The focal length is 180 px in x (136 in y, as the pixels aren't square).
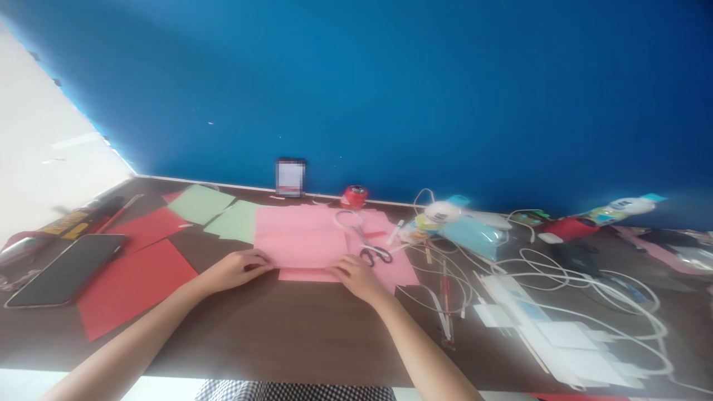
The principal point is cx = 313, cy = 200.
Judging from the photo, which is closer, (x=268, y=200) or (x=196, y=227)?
(x=196, y=227)

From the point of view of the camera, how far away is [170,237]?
399 mm

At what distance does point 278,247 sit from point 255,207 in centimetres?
18.0

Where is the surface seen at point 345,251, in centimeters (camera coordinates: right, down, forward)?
(7.3, 15.8, 41.1)

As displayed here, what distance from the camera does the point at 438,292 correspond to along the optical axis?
0.37 m

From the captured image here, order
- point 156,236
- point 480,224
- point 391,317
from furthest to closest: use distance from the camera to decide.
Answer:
point 480,224 → point 156,236 → point 391,317

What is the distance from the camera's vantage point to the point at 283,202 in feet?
1.78

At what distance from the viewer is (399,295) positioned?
359mm

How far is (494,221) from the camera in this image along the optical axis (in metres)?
0.56

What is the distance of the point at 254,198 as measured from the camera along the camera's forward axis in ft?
1.76

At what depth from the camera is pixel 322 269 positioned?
1.200 feet

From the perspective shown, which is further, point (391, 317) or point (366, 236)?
point (366, 236)

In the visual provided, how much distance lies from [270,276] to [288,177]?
335 mm

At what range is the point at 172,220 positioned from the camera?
1.418 feet

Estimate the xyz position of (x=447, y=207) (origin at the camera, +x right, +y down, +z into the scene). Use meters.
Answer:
(0.268, 0.021, 0.355)

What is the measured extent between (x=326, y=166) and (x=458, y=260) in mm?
746

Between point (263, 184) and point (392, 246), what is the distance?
1.653ft

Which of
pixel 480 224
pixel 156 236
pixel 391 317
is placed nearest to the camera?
pixel 391 317

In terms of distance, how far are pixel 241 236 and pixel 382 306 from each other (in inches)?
13.18

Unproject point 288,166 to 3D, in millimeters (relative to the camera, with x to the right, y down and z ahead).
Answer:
(-72, -127, 510)

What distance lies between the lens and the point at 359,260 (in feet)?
1.17

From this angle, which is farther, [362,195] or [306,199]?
[306,199]

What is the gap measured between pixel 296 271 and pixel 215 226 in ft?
0.81
